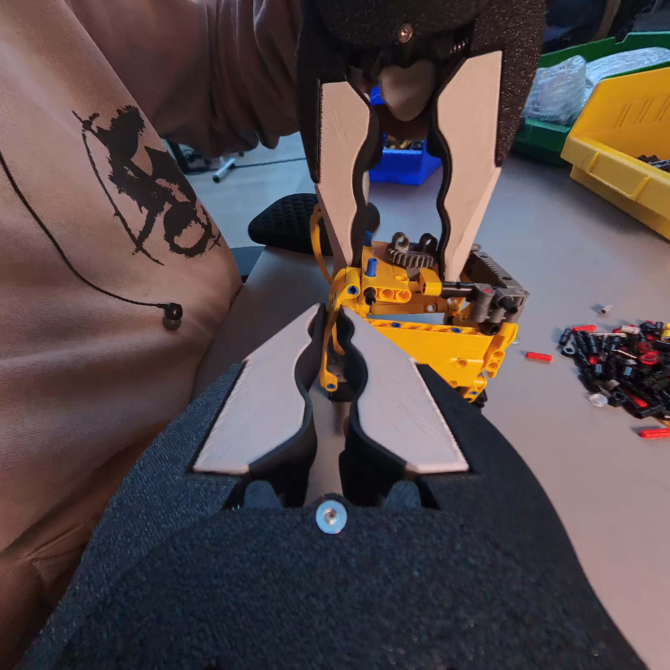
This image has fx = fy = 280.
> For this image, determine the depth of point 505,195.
0.386 m
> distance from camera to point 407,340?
0.145 m
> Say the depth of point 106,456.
0.159 m
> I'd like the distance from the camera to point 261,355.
0.098 m
